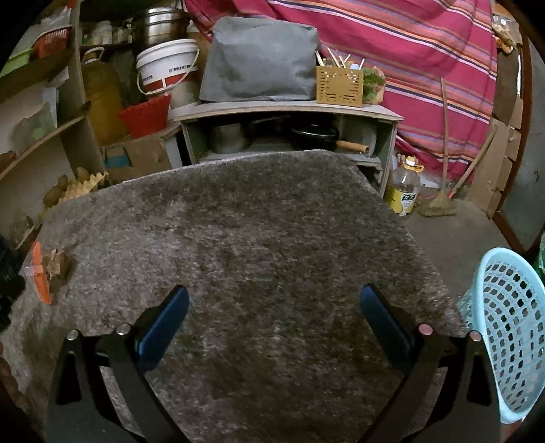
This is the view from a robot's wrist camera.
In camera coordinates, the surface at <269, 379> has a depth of 12 centimeters.
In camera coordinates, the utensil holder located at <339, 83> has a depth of 53 centimeters.
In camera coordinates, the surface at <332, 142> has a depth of 66 centimeters.
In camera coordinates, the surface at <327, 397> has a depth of 10 centimeters.
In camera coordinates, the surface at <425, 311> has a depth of 14 centimeters.
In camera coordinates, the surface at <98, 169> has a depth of 60 centimeters.
